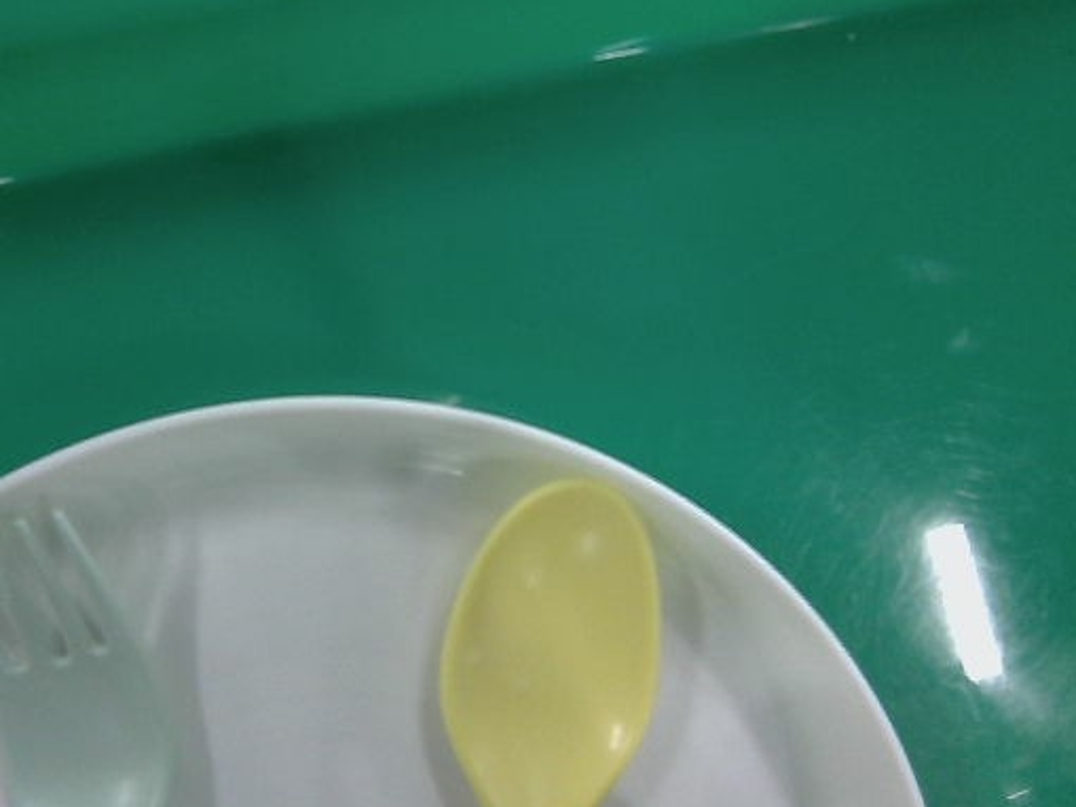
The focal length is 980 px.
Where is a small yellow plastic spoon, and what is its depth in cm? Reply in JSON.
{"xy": [550, 666], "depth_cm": 15.4}
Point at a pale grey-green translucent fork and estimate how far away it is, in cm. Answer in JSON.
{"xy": [81, 734], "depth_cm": 15.3}
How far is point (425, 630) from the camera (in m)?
0.159
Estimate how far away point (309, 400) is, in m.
0.148
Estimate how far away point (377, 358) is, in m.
0.161
